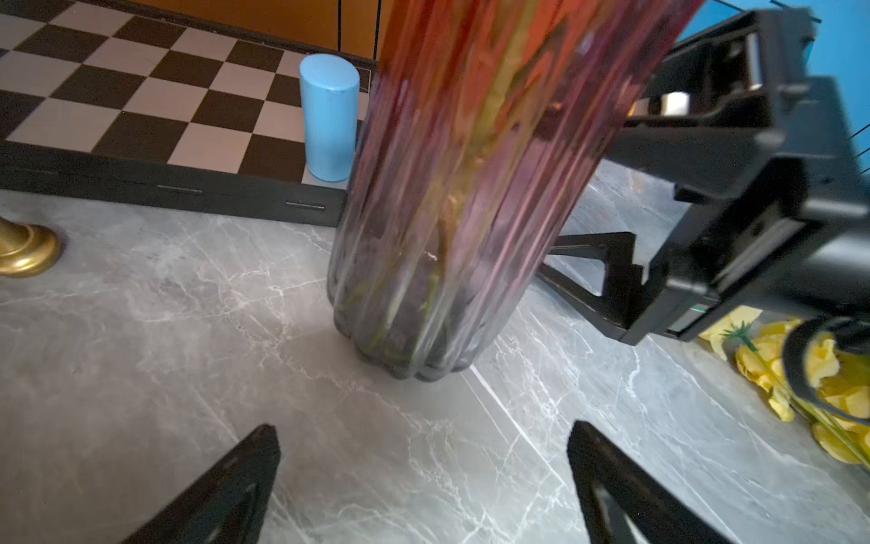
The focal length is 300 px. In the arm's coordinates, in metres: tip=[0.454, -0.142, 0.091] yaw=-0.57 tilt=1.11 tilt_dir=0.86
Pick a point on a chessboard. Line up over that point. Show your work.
Chessboard: pixel (141, 103)
Going straight down, the gripper lands at: (386, 461)
Error right in the picture ≈ -0.171 m
Error up in the picture ≈ 0.172 m
Picture right, in the arm's axes = (cos(yaw), sin(yaw)) = (cos(-0.57), sin(-0.57)) = (0.842, -0.540)
Picture up, in the arm's axes = (-sin(yaw), cos(yaw)) = (0.540, 0.842)
Move = error right · picture right + error up · picture up = -0.171 · (0.842, -0.540) + 0.172 · (0.540, 0.842) = (-0.051, 0.237) m
New position = tip + move = (0.454, -0.142) + (-0.051, 0.237) = (0.403, 0.095) m
Length of the move = √((-0.051)² + 0.237²) = 0.242 m
Already lined up (within 0.02 m)? 0.242 ≥ 0.02, so no
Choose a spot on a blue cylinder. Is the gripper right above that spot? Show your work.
Blue cylinder: pixel (329, 117)
Going straight down, the gripper lands at: (386, 461)
Error right in the picture ≈ -0.054 m
Error up in the picture ≈ 0.138 m
Picture right, in the arm's axes = (cos(yaw), sin(yaw)) = (cos(-0.57), sin(-0.57)) = (0.842, -0.540)
Picture up, in the arm's axes = (-sin(yaw), cos(yaw)) = (0.540, 0.842)
Move = error right · picture right + error up · picture up = -0.054 · (0.842, -0.540) + 0.138 · (0.540, 0.842) = (0.029, 0.145) m
New position = tip + move = (0.454, -0.142) + (0.029, 0.145) = (0.483, 0.003) m
Length of the move = √(0.029² + 0.145²) = 0.148 m
Lined up (within 0.02 m)? 0.148 ≥ 0.02, so no
